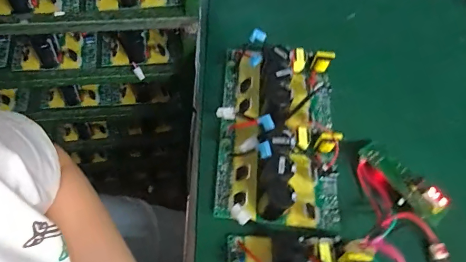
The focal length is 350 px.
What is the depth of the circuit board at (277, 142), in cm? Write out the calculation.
Opposite edges: (259, 29), (253, 223)
Real size ≈ 23.1 cm
Size in pixels = sqrt((259 - 253)^2 + (223 - 29)^2) = 194 px
Depth = focal length * real size / size in pixels = 350 * 23.1 / 194 = 41.7 cm
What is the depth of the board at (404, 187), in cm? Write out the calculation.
Opposite edges: (357, 153), (447, 211)
Real size ≈ 12.1 cm
Size in pixels = sqrt((447 - 357)^2 + (211 - 153)^2) = 107 px
Depth = focal length * real size / size in pixels = 350 * 12.1 / 107 = 39.6 cm
